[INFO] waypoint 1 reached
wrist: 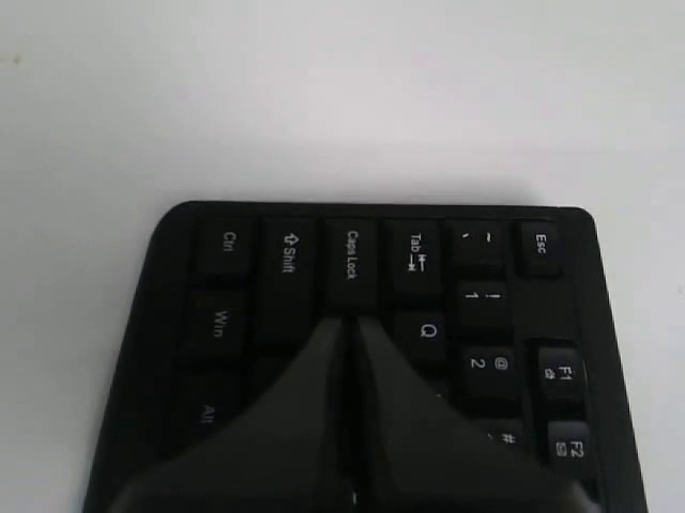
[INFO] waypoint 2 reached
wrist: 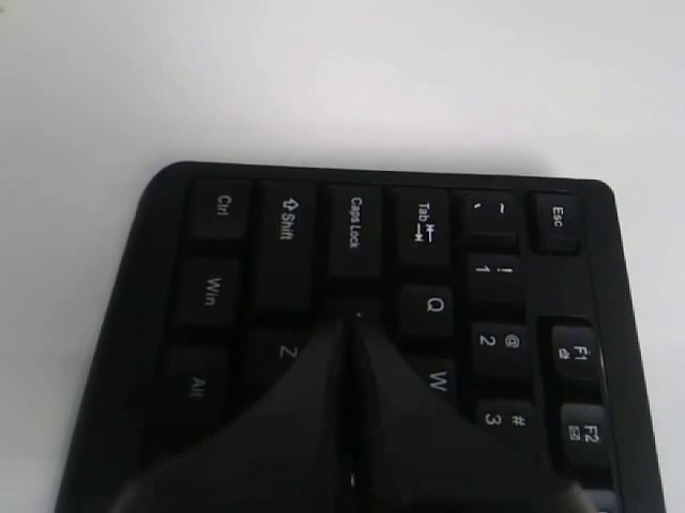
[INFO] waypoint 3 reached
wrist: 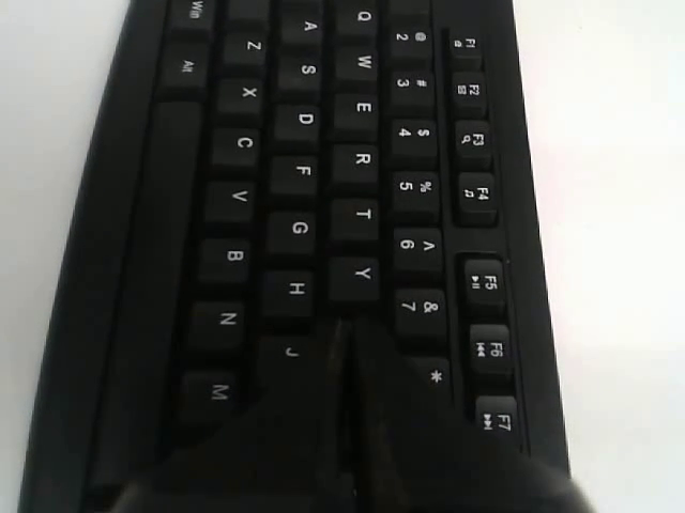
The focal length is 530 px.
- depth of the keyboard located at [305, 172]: 6.5 inches
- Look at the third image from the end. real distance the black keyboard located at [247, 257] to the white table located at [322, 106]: 2.9 inches
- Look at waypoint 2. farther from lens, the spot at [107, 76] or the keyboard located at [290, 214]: The spot at [107, 76]
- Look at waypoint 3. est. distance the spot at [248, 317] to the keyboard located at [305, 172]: 1.9 inches
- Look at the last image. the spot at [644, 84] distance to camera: 8.2 inches
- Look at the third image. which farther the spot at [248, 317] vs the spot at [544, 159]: The spot at [544, 159]
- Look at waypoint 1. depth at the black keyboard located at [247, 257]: 6.2 inches
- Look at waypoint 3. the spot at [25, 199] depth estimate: 7.0 inches
